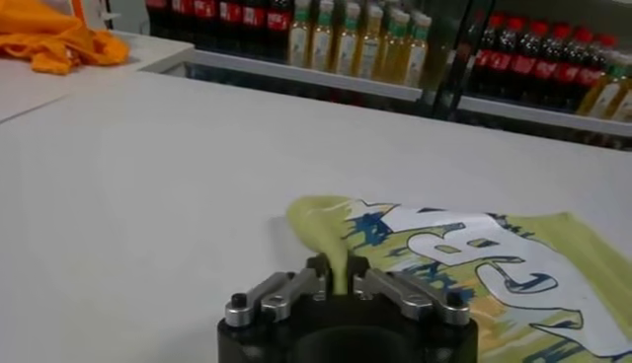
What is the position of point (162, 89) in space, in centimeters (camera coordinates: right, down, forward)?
(-22.3, -14.1, 47.0)

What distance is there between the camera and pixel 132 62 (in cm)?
56.9

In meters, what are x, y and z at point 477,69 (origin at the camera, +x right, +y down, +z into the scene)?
(0.496, -0.360, 0.994)

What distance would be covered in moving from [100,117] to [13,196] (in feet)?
0.511

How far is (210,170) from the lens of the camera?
315 millimetres

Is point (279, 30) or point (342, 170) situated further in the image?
point (279, 30)

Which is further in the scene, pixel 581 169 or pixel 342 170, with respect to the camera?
pixel 581 169

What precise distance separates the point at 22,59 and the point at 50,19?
8.2 centimetres

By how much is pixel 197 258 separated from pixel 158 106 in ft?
0.918

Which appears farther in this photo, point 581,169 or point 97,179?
point 581,169

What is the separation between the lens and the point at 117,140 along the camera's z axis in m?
0.332

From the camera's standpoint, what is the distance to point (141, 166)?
0.991 feet

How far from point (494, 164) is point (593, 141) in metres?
1.153

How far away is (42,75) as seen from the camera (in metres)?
0.445

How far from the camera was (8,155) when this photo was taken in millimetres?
282

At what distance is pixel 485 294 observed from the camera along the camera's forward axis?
212mm

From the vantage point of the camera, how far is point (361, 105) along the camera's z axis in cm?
120.3

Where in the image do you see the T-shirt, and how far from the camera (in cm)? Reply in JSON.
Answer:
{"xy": [464, 261], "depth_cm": 23.5}
